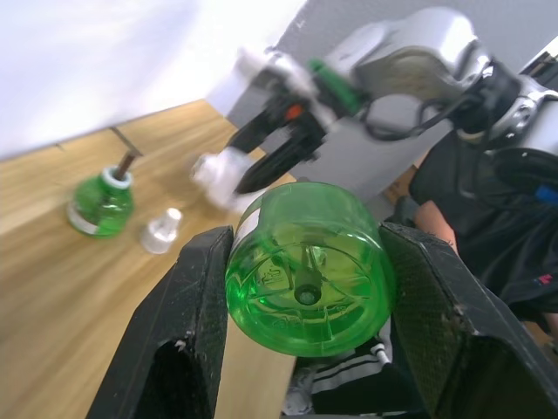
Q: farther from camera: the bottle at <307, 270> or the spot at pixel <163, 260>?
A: The spot at pixel <163, 260>
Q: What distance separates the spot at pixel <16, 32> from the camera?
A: 7.6 inches
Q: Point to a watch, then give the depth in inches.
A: No watch visible
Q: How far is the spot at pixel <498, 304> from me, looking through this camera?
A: 2.4 inches
